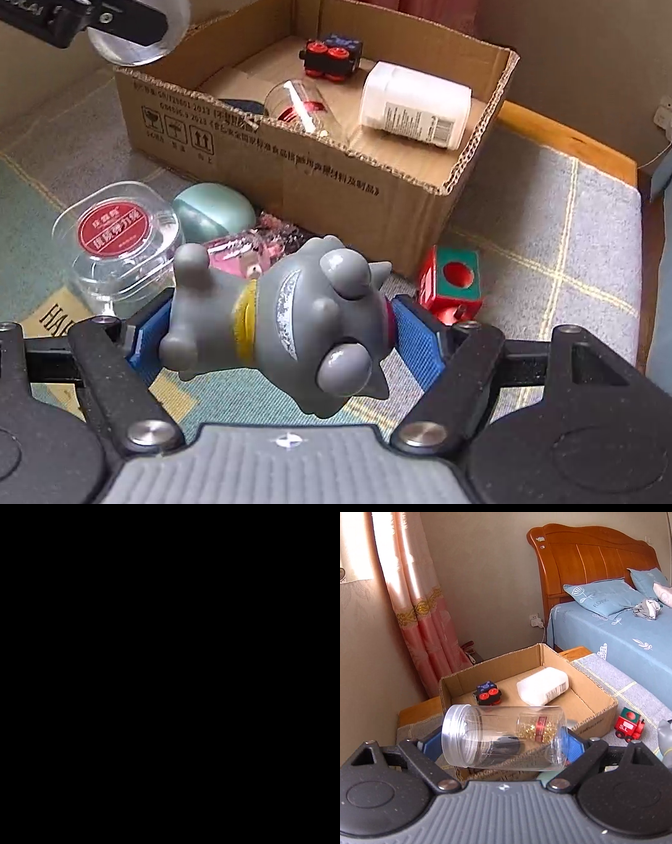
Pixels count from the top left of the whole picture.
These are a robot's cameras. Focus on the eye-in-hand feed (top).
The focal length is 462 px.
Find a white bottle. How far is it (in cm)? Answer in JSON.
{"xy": [416, 103], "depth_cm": 33.6}
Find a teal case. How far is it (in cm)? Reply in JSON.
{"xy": [211, 202], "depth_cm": 30.3}
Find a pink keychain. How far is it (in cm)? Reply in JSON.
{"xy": [255, 245], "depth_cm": 26.9}
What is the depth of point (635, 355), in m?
0.236
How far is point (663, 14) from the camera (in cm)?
89.4
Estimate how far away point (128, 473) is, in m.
0.047
